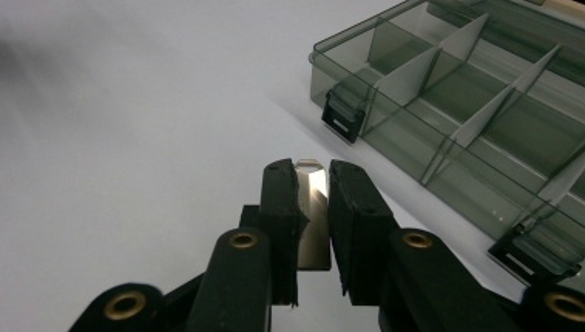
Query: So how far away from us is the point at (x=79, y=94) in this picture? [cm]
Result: 22.6
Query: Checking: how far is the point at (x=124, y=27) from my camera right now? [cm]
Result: 28.0
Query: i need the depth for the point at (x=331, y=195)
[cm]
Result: 9.1
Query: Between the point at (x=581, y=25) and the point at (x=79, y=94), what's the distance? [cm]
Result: 42.2
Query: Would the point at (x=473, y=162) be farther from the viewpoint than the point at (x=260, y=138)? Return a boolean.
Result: false
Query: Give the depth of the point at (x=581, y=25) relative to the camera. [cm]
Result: 30.9
